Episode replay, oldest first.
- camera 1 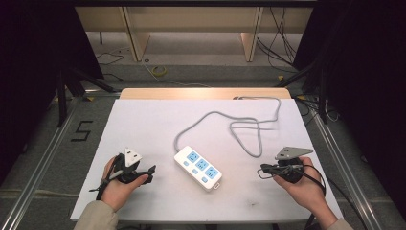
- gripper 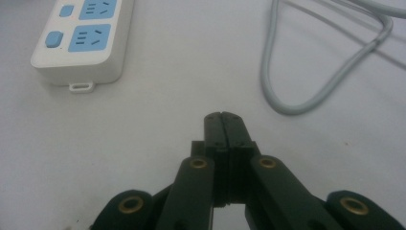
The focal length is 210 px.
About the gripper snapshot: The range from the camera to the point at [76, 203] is 15.0 centimetres.
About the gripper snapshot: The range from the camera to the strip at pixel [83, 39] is 18.8 centimetres.
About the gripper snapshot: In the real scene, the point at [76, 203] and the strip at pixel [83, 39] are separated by 14.0 centimetres, point to point.
